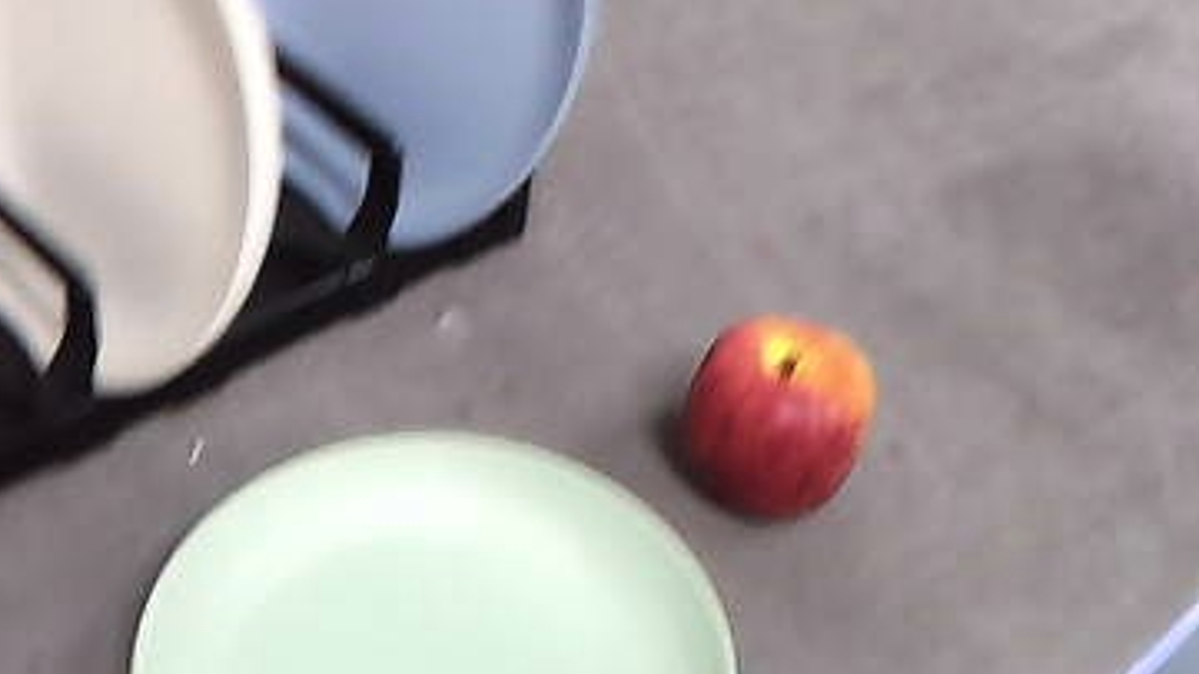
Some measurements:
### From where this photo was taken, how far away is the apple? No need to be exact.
Around 554 millimeters

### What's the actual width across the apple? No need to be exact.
Around 68 millimeters

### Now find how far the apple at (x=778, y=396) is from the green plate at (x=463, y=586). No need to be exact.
Around 135 millimeters

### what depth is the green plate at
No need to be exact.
Around 545 millimeters

